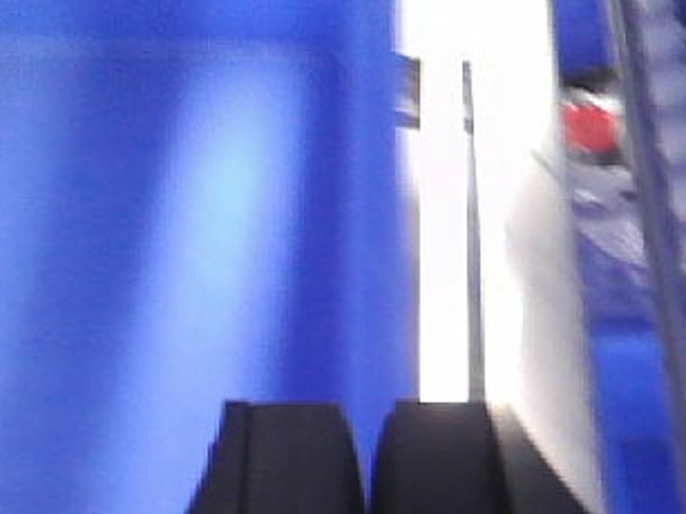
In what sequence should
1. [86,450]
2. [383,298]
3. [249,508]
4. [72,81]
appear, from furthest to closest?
[72,81] → [86,450] → [383,298] → [249,508]

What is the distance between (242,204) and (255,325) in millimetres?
61

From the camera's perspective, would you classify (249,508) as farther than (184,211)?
No

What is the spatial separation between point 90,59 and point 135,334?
163mm

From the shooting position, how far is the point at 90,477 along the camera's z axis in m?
0.39

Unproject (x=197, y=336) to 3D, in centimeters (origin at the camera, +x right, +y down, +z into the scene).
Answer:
(-5.6, 3.0, 42.4)

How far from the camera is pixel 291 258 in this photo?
449mm

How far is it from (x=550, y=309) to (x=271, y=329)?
0.11 metres

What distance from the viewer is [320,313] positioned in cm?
43.2

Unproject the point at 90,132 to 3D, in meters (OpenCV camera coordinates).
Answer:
(-0.114, -0.056, 0.491)

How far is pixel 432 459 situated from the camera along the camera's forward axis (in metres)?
0.10

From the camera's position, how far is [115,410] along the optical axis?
0.40 m

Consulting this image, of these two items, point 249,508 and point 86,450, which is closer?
point 249,508

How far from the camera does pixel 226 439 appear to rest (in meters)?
0.10

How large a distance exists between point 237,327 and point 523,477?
1.087 ft

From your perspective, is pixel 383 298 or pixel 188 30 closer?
pixel 383 298

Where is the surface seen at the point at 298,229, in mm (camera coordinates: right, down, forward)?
(-19, -12, 457)

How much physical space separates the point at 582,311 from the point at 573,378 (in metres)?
0.03

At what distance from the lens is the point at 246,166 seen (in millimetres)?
478

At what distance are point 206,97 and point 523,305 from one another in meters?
0.18

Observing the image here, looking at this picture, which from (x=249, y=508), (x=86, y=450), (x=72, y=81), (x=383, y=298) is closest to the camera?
(x=249, y=508)

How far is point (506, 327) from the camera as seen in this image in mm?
418

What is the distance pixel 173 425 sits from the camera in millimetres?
399
